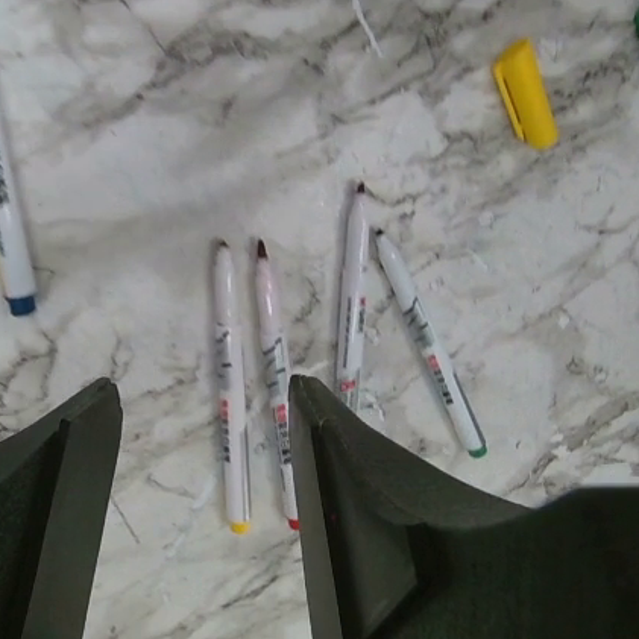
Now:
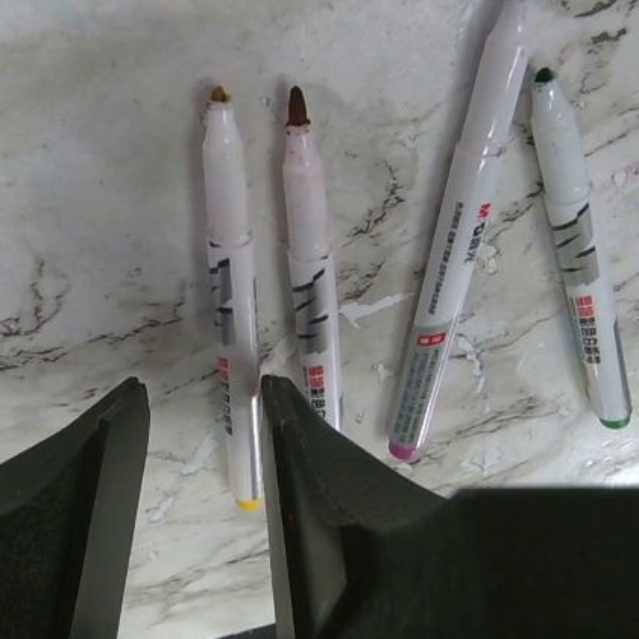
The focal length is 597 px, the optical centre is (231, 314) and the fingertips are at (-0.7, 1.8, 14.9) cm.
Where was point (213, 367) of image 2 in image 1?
[216, 414]
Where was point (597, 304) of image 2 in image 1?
[439, 360]
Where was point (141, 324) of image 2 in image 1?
[173, 382]
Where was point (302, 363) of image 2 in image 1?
[272, 406]
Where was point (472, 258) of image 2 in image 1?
[362, 331]
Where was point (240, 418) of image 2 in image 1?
[235, 446]
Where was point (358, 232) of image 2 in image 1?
[297, 320]
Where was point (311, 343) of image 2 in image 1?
[277, 389]
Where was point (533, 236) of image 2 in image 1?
[395, 322]
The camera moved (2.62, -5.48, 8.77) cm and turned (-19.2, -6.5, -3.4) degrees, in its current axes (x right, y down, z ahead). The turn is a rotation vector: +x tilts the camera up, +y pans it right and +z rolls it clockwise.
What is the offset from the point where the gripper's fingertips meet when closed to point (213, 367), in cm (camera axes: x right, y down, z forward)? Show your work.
Match in image 1: (216, 414)
Lens distortion: small
With the camera's turn undone = (216, 414) rotated by (19.2, 6.5, 3.4) degrees = (285, 213)
Disparity in y = 213 - 367 = -154 px
Pixels from centre = 213 - 314 = -101 px
Depth = (focal length × move down - pixels from centre × move ahead) / disparity = (597 × (-5.48) - (-101) × 8.77) / (-154) = (-3271.56 - (-885.77)) / (-154) = -2385.79 / (-154) = 15.5 cm
Right of the camera = (x - centre x) × depth / focal length = (213 - 231) × 15.5 / 597 = -0.5 cm
Down from the camera = (y - centre y) × depth / focal length = (367 - 314) × 15.5 / 597 = 1.4 cm
From the fingertips = (right, down, depth) - fingertips = (-0.5, 1.4, 15.5) - (-0.7, 1.8, 14.9) = (0.2, -0.4, 0.6) cm
Between the fingers? maybe
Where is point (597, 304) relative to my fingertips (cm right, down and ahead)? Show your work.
Match in image 1: (439, 360)
Lens distortion: small
With the camera's turn undone = (439, 360) rotated by (19.2, 6.5, 3.4) degrees = (529, 169)
Disparity in y = 169 - 304 = -135 px
Pixels from centre = 169 - 314 = -145 px
Depth = (focal length × move down - pixels from centre × move ahead) / disparity = (597 × (-5.48) - (-145) × 8.77) / (-135) = (-3271.56 - (-1271.65)) / (-135) = -1999.91 / (-135) = 14.8 cm
Right of the camera = (x - centre x) × depth / focal length = (597 - 231) × 14.8 / 597 = 9.1 cm
Down from the camera = (y - centre y) × depth / focal length = (304 - 314) × 14.8 / 597 = -0.2 cm
From the fingertips = (right, down, depth) - fingertips = (9.1, -0.2, 14.8) - (-0.7, 1.8, 14.9) = (9.8, -2.0, -0.1) cm
Between the fingers? no
